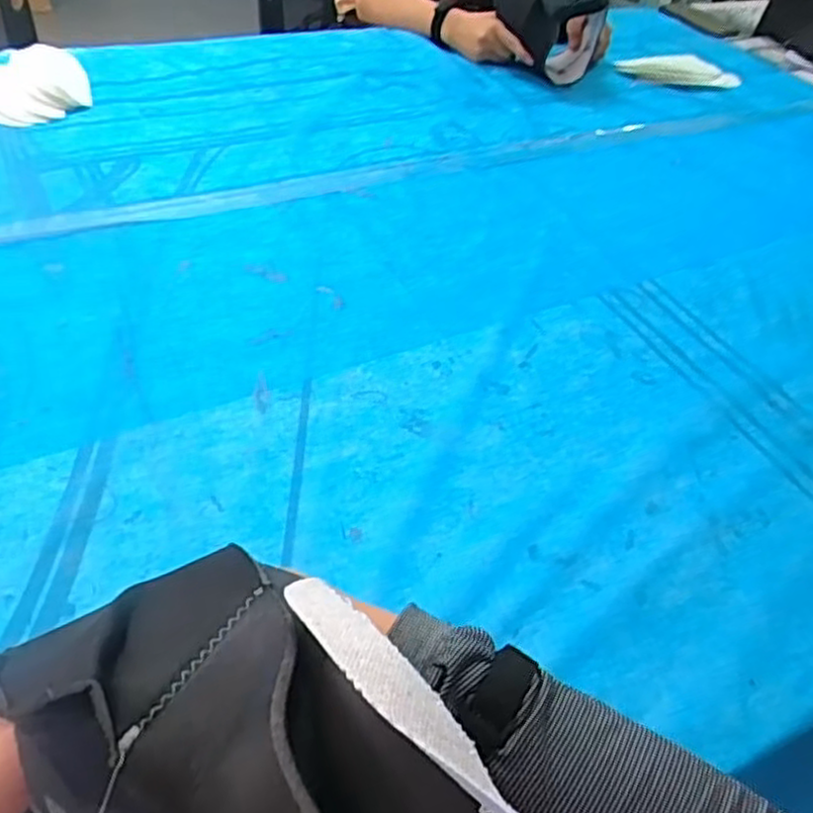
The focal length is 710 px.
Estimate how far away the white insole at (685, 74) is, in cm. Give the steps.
Endpoints: (613, 66), (737, 76)
Actual size ≈ 20.6 cm
Size in the image = √((737 - 613)² + (76 - 66)²) = 124 px
Depth = focal length × actual size / size in the image = 710 × 20.6 / 124 = 118.0 cm
